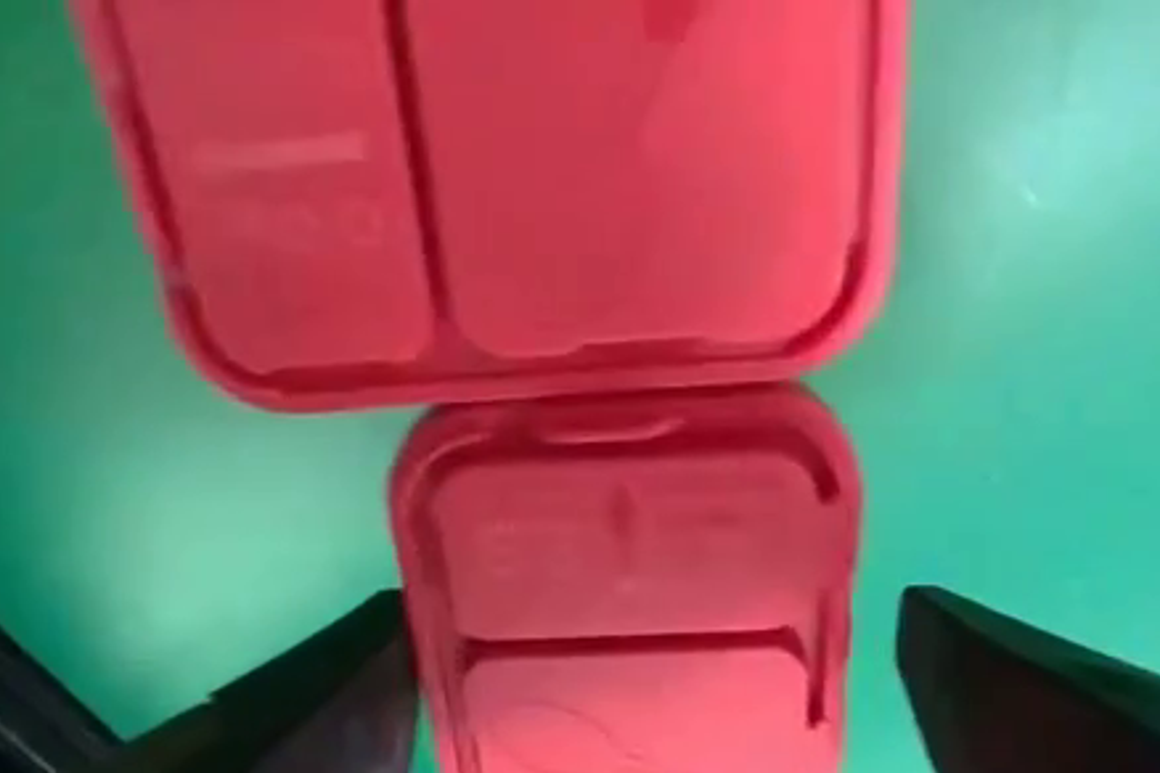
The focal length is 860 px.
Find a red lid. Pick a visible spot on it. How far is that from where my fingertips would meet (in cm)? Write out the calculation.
Where the fingertips would meet: at (670, 628), depth ≈ 10.9 cm
Red lid: at (491, 197), depth ≈ 6.9 cm
Forward = object depth - fingertip depth = 6.9 - 10.9 = -4.0 cm
Right of the fingertips ≈ -1.8 cm
Down from the fingertips ≈ -4.1 cm
Straight-line distance = √(forward² + right² + down²) = √((-4.0)² + (-1.8)² + (-4.1)²) = 6.0 cm
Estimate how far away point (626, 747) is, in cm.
9.6
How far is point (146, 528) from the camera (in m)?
0.186
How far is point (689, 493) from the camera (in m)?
0.082
